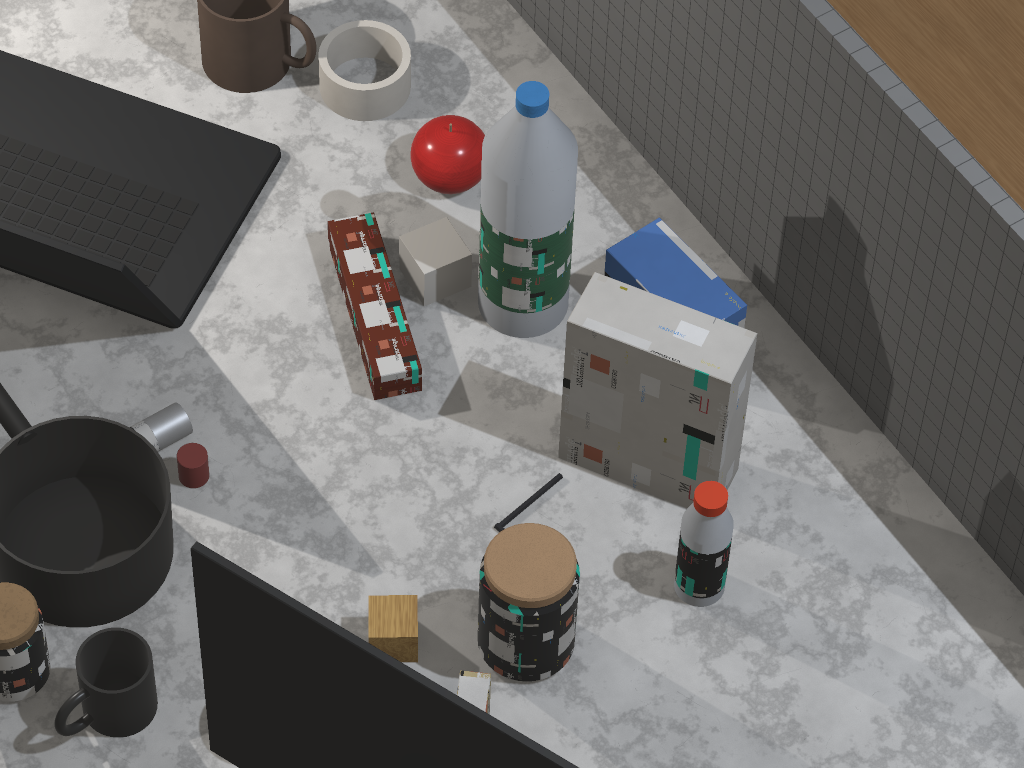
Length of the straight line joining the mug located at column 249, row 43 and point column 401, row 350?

~0.38m.

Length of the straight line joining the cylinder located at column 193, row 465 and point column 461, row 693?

~0.36m.

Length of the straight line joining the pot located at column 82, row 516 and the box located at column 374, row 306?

~0.35m.

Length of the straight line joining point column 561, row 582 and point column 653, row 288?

~0.38m.

